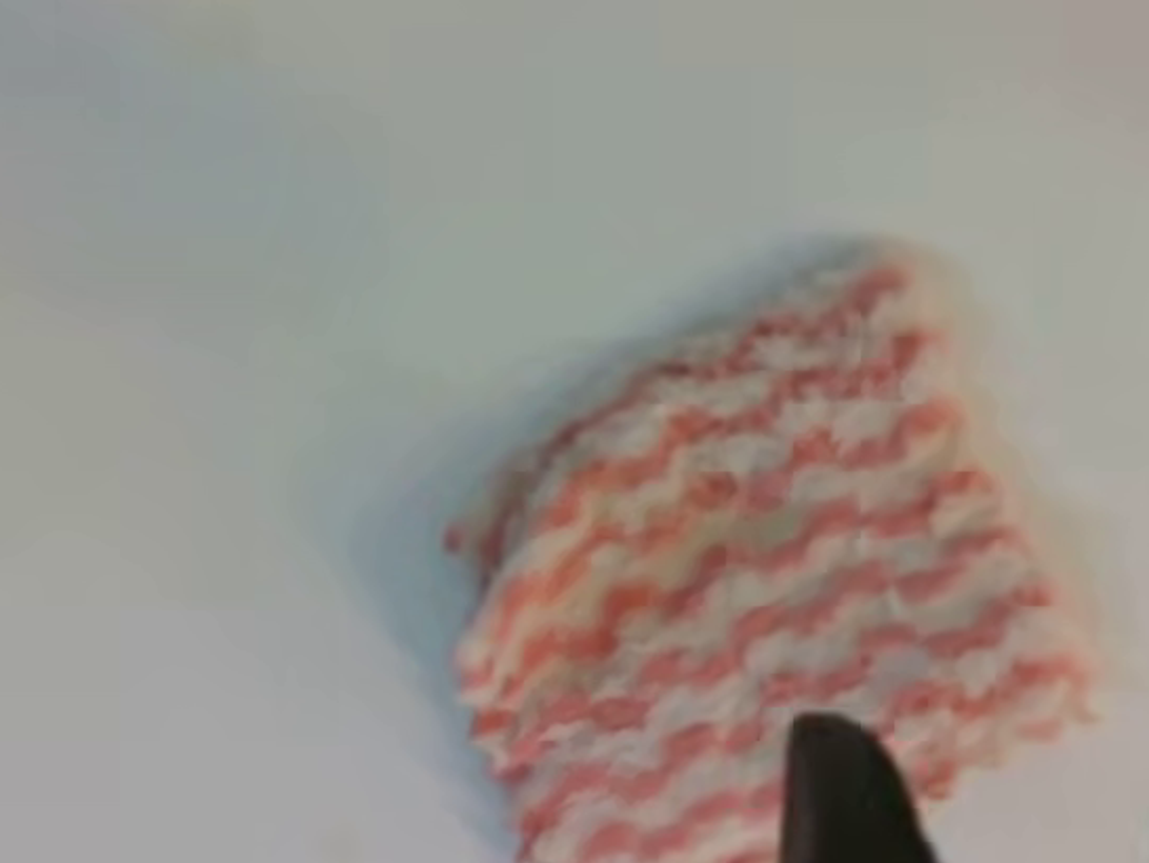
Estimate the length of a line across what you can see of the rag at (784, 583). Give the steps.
Physical size ≈ 11.5 cm
Opposite edges: (475, 738), (1002, 474)
Apparent size = √((1002 - 475)² + (738 - 474)²) = 589 px
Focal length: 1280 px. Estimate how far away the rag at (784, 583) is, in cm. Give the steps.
Distance from the camera = focal length × physical size / apparent size = 1280 × 11.5 / 589 = 25.0 cm
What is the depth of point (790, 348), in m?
0.248
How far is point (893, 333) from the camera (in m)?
0.244
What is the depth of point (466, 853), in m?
0.263
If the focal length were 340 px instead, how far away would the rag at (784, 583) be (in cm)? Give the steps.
Distance from the camera = focal length × physical size / apparent size = 340 × 11.5 / 589 = 6.6 cm
